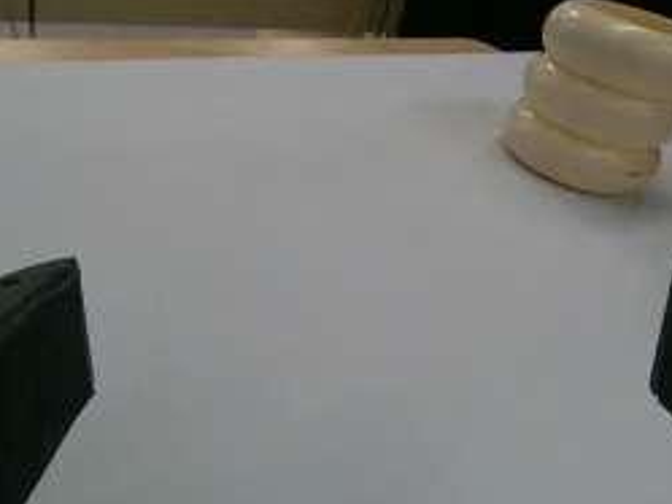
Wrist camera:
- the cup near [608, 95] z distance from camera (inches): 13.5
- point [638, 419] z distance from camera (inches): 8.6
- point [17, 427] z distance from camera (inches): 2.8
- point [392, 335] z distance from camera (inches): 8.8
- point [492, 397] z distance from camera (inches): 8.2
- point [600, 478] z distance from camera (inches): 7.5
